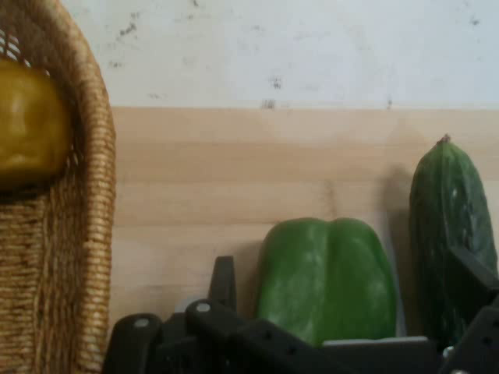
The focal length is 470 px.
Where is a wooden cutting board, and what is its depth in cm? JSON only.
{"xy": [208, 177], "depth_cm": 26.7}
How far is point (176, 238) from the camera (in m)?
0.254
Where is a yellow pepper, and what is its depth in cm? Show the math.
Position in the image: (35, 113)
Edges: (35, 70), (35, 183)
Apparent span = 183 - 70 = 113 px
Actual span ~ 5.0 cm
Distance from the camera = focal length * actual span / apparent span = 470 * 5.0 / 113 = 20.8 cm
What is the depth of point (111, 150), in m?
0.182
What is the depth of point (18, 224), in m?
0.235
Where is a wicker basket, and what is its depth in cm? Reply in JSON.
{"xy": [56, 224], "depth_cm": 23.3}
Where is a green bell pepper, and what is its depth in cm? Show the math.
Position in the image: (328, 286)
Edges: (260, 282), (393, 282)
Apparent span = 393 - 260 = 133 px
Actual span ~ 5.7 cm
Distance from the camera = focal length * actual span / apparent span = 470 * 5.7 / 133 = 20.1 cm
